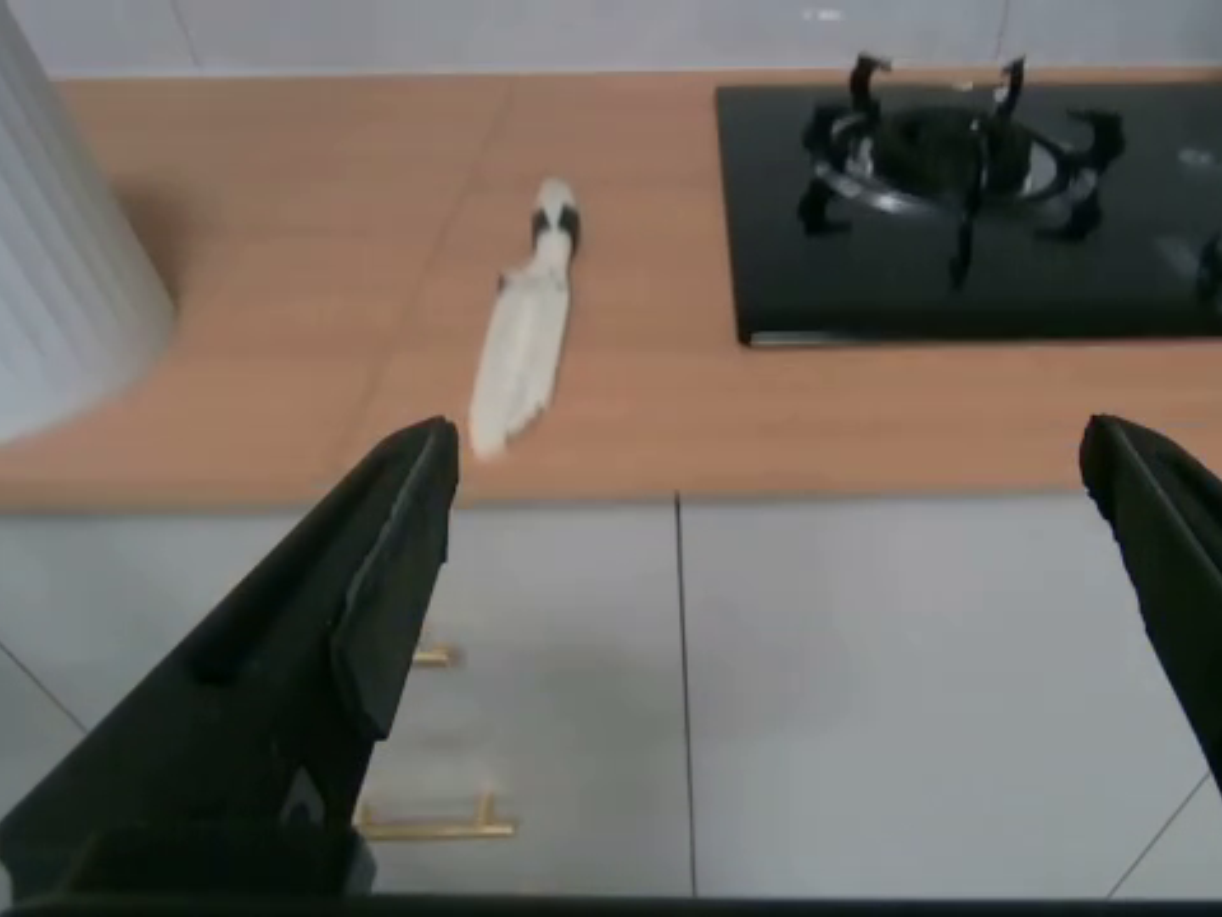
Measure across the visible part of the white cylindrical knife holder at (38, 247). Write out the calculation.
Real size ≈ 16.6 cm
Edge pixels: (38, 64), (38, 431)
Apparent size = 431 − 64 = 367 px
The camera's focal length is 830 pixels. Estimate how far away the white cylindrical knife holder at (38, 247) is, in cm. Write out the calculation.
Distance from the camera = focal length × real size / apparent size = 830 × 16.6 / 367 = 37.5 cm
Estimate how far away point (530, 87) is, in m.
0.744
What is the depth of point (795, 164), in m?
0.613
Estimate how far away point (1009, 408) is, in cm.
43.1
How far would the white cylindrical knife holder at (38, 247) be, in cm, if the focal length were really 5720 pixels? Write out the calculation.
Distance from the camera = focal length × real size / apparent size = 5720 × 16.6 / 367 = 258.7 cm
